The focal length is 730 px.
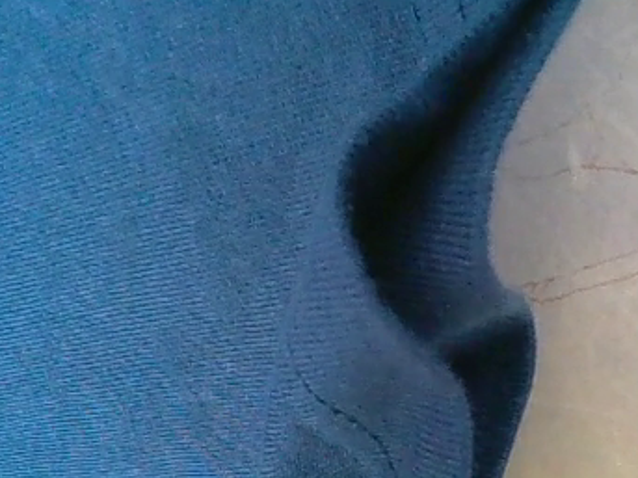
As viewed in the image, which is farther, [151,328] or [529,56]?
[151,328]

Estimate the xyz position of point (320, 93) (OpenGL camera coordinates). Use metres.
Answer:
(0.001, 0.017, -0.087)

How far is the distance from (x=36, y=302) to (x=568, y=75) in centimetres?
8.1

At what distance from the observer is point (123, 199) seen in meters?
0.103

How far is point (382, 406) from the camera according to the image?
3.38 inches

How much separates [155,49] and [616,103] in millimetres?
56

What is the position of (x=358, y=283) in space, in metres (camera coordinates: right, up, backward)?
(0.005, -0.005, -0.084)

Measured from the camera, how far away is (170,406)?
0.352 ft

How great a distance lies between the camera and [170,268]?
0.103m

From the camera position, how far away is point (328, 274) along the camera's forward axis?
88mm

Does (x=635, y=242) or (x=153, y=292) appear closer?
(x=635, y=242)

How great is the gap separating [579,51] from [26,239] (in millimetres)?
80

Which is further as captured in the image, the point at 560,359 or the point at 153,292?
the point at 153,292

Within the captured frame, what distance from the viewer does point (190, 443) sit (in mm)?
107

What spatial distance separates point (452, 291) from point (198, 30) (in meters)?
0.044

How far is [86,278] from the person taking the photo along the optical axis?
0.108 meters

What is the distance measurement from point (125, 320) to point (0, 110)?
1.29 inches

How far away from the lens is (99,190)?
10.4 cm

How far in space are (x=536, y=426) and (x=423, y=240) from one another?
28 mm

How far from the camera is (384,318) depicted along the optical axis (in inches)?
3.21

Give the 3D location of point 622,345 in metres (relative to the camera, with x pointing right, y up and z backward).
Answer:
(0.035, -0.012, -0.079)
